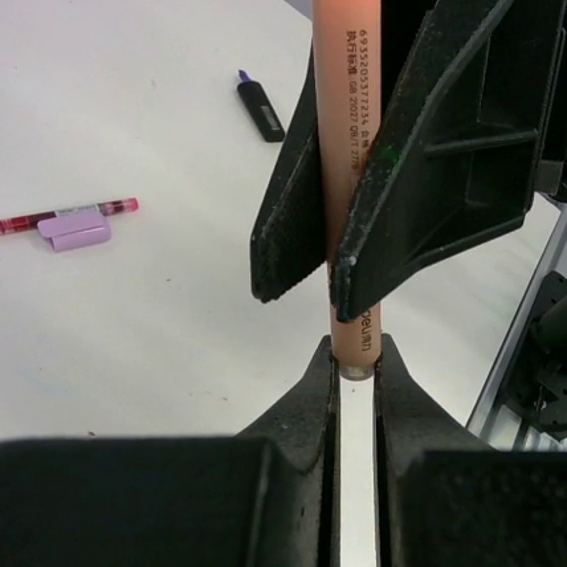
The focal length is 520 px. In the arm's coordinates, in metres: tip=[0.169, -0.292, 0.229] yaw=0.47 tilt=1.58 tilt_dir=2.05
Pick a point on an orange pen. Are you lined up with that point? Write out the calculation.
Orange pen: at (347, 0)
Going straight down, the gripper lands at: (357, 346)
Offset right in the image: about -0.036 m
Offset up in the image: about 0.005 m
Image right, in the arm's axes = (cos(yaw), sin(yaw)) = (cos(0.47), sin(0.47)) = (0.892, 0.453)
Image up, in the arm's axes = (-sin(yaw), cos(yaw)) = (-0.453, 0.892)
Move = offset right * image right + offset up * image up = -0.036 * (0.892, 0.453) + 0.005 * (-0.453, 0.892) = (-0.034, -0.012) m
New position = tip + move = (0.169, -0.292) + (-0.034, -0.012) = (0.135, -0.304) m
Distance to move = sqrt((-0.034)^2 + (-0.012)^2) = 0.036 m
Lined up (within 0.02 m)? 0.036 >= 0.02, so no
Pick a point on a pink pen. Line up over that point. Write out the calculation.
Pink pen: at (24, 223)
Going straight down, the gripper lands at: (357, 346)
Offset right in the image: about -0.167 m
Offset up in the image: about 0.178 m
Image right, in the arm's axes = (cos(yaw), sin(yaw)) = (cos(0.47), sin(0.47)) = (0.892, 0.453)
Image up, in the arm's axes = (-sin(yaw), cos(yaw)) = (-0.453, 0.892)
Move = offset right * image right + offset up * image up = -0.167 * (0.892, 0.453) + 0.178 * (-0.453, 0.892) = (-0.230, 0.083) m
New position = tip + move = (0.169, -0.292) + (-0.230, 0.083) = (-0.061, -0.209) m
Distance to move = sqrt((-0.230)^2 + 0.083^2) = 0.245 m
Already lined up (within 0.02 m)? 0.245 >= 0.02, so no
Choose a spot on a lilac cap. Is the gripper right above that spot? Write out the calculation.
Lilac cap: at (77, 229)
Going straight down, the gripper lands at: (357, 346)
Offset right in the image: about -0.133 m
Offset up in the image: about 0.179 m
Image right, in the arm's axes = (cos(yaw), sin(yaw)) = (cos(0.47), sin(0.47)) = (0.892, 0.453)
Image up, in the arm's axes = (-sin(yaw), cos(yaw)) = (-0.453, 0.892)
Move = offset right * image right + offset up * image up = -0.133 * (0.892, 0.453) + 0.179 * (-0.453, 0.892) = (-0.200, 0.099) m
New position = tip + move = (0.169, -0.292) + (-0.200, 0.099) = (-0.031, -0.193) m
Distance to move = sqrt((-0.200)^2 + 0.099^2) = 0.223 m
Lined up (within 0.02 m)? 0.223 >= 0.02, so no
